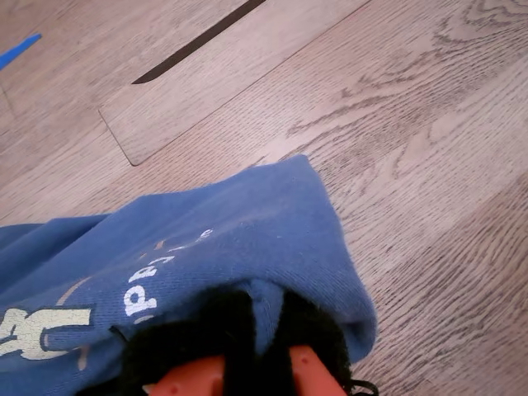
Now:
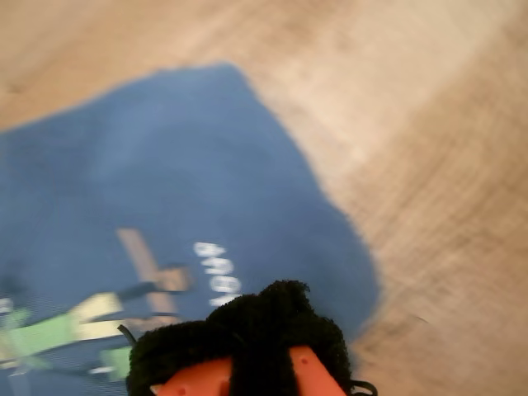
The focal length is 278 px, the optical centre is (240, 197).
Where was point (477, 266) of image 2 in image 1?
[470, 346]
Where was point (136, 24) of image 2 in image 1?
[221, 130]
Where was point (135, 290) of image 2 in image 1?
hidden
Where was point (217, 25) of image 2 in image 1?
[284, 139]
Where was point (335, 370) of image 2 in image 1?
on the gripper
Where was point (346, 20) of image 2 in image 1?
[383, 148]
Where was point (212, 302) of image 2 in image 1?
hidden
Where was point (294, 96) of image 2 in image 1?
[342, 202]
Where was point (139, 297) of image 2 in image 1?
hidden
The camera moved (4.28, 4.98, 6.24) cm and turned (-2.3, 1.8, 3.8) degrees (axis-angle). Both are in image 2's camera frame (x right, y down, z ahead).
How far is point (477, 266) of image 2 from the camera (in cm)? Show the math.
Match in image 1: (470, 346)
Lens distortion: small
Corrected for the turn = (470, 346) rotated by (2.3, -1.8, -3.8) degrees = (460, 314)
Parallax in y = 314 - 266 = 48 px
Pixels from centre = 314 - 197 = 117 px
Depth = (focal length × move down - pixels from centre × move ahead) / parallax = (278 × 4.98 - 117 × 6.24) / 48 = (1384.44 - 730.08) / 48 = 654.36 / 48 = 13.6 cm
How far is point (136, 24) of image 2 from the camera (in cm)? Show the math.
Match in image 1: (221, 130)
Lens distortion: small
Corrected for the turn = (221, 130) rotated by (2.3, -1.8, -3.8) degrees = (207, 120)
Parallax in y = 120 - 24 = 96 px
Pixels from centre = 120 - 197 = -77 px
Depth = (focal length × move down - pixels from centre × move ahead) / parallax = (278 × 4.98 - (-77) × 6.24) / 96 = (1384.44 - (-480.48)) / 96 = 1864.92 / 96 = 19.4 cm
